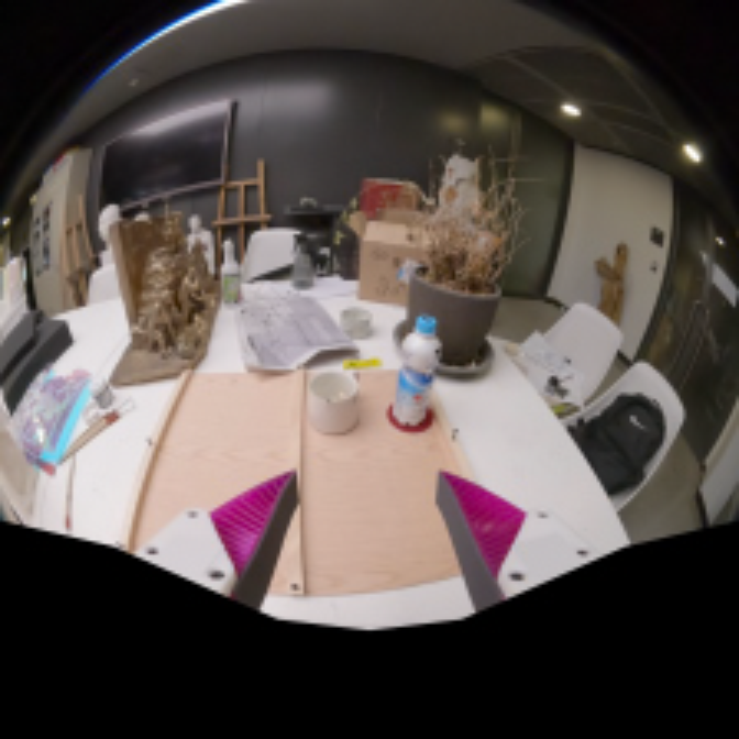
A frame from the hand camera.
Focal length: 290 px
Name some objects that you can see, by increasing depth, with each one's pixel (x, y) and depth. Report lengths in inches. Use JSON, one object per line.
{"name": "wooden board", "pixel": [367, 519], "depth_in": 14.7}
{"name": "plastic water bottle", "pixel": [420, 351], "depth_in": 17.4}
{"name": "bronze relief sculpture", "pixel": [169, 291], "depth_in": 21.4}
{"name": "white ceramic cup", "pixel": [331, 397], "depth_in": 21.8}
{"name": "gray plant pot", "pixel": [463, 321], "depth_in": 23.8}
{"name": "newspaper", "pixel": [278, 328], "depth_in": 30.1}
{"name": "cardboard box", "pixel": [384, 245], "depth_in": 34.0}
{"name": "white chair", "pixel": [585, 338], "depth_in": 45.8}
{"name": "newspaper", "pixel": [546, 367], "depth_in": 49.4}
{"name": "white chair", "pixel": [268, 252], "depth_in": 68.1}
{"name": "wooden easel", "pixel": [242, 219], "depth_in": 79.3}

